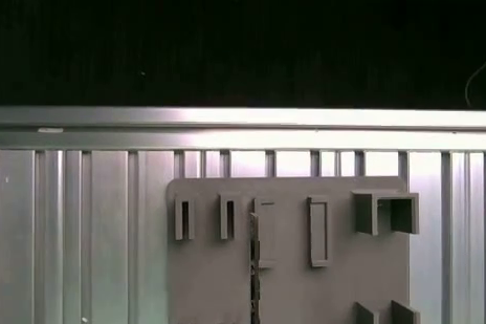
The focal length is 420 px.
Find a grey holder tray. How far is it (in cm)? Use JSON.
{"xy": [333, 239], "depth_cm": 35.7}
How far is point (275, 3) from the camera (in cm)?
117.5
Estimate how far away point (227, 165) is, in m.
0.362
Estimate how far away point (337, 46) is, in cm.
117.8
